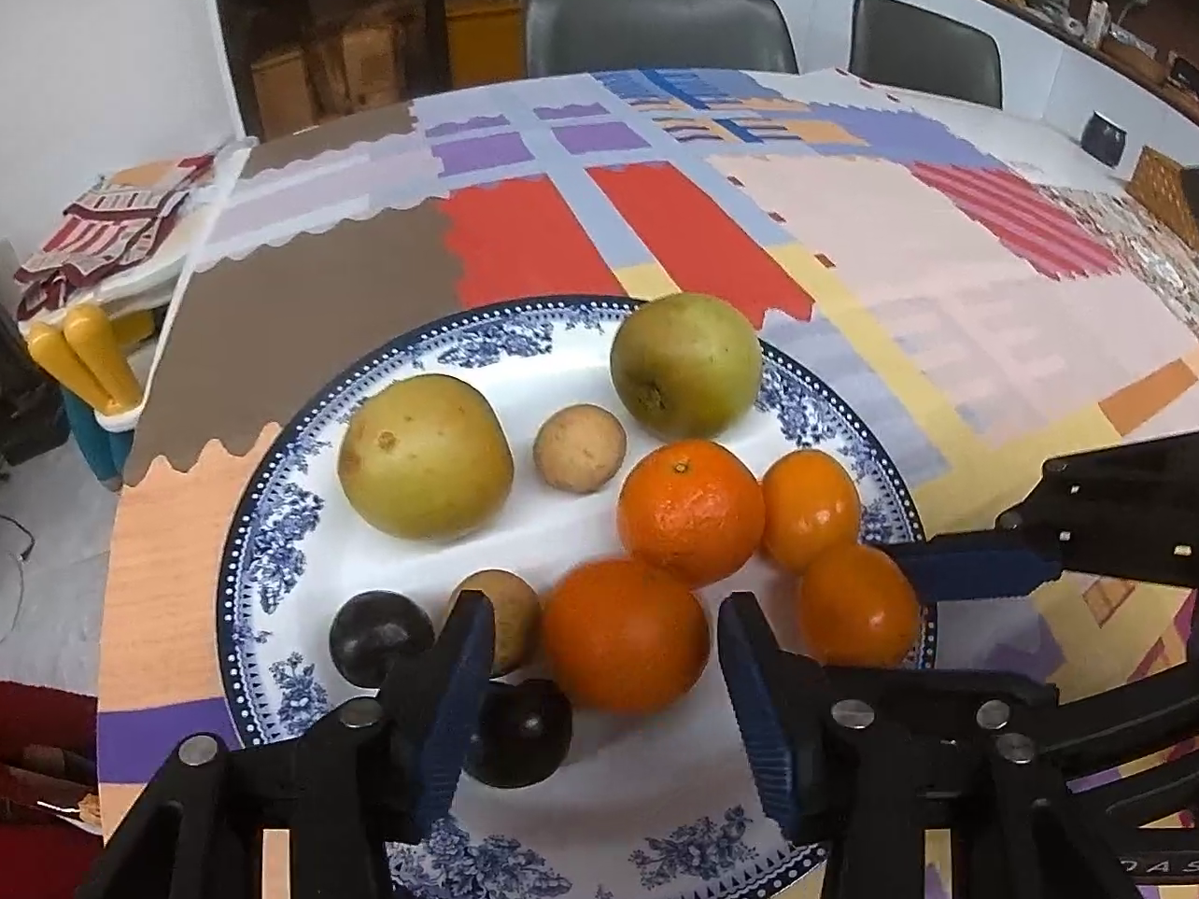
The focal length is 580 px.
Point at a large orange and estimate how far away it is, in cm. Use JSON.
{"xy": [623, 633], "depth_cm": 11.9}
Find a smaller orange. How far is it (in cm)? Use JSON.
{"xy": [862, 605], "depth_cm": 12.1}
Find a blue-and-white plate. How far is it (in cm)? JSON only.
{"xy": [278, 535], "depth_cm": 15.8}
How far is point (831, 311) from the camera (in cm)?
25.3
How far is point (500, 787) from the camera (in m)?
0.115
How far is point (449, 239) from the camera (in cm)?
28.3
